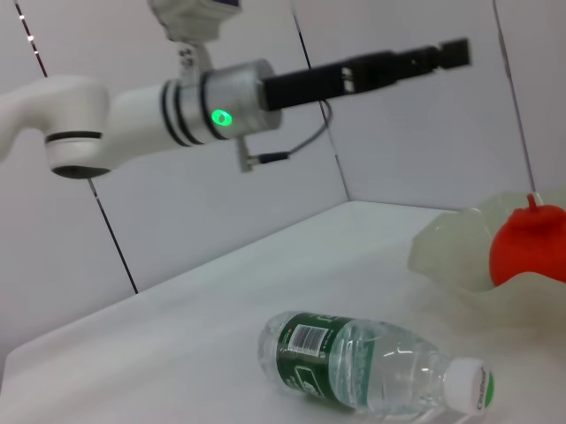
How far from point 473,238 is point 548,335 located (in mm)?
149

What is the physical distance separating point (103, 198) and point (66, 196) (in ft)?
0.169

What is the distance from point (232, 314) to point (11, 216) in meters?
0.374

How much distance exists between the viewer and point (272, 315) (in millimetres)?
588

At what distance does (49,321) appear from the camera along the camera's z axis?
31.54 inches

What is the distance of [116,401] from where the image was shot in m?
0.511

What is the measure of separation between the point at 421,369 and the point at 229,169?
0.600 meters

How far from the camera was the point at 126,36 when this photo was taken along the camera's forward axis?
79.8cm

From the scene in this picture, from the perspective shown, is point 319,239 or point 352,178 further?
point 352,178

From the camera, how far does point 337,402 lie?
0.376 metres

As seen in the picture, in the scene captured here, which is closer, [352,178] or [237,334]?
[237,334]

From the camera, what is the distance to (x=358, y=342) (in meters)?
0.364

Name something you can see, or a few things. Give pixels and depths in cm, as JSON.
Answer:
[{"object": "bottle", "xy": [371, 371], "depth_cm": 35.1}]

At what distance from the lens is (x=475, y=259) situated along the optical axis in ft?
1.706

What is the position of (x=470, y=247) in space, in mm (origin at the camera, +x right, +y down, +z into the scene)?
(177, 34, 528)

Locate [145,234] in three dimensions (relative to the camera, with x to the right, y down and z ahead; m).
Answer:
(-0.226, 0.033, 0.847)

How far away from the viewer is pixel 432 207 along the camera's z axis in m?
0.779

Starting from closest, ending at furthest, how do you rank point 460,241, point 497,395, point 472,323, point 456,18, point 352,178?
point 497,395, point 472,323, point 460,241, point 456,18, point 352,178
